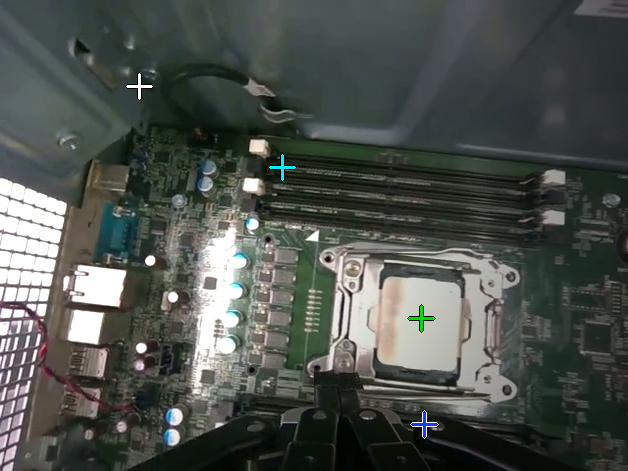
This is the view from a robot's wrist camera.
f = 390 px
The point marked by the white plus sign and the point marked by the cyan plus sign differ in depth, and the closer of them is the point marked by the white plus sign.
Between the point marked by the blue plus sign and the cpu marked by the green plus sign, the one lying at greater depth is the cpu marked by the green plus sign.
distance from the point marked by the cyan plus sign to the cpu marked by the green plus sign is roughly 10.7 cm
